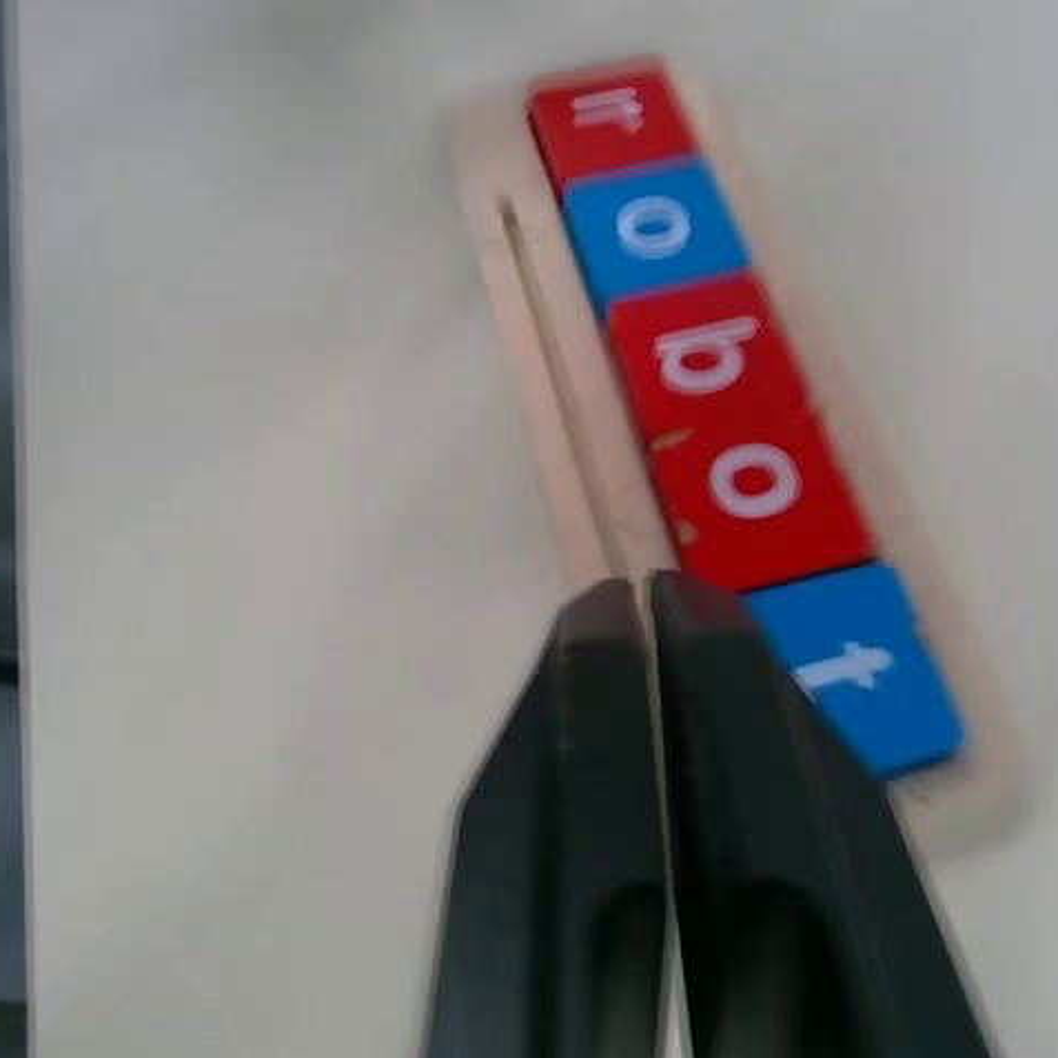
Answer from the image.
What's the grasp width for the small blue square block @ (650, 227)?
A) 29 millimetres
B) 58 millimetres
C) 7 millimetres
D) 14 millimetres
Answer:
A
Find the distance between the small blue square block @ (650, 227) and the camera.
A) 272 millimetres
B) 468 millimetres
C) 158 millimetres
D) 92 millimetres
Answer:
C
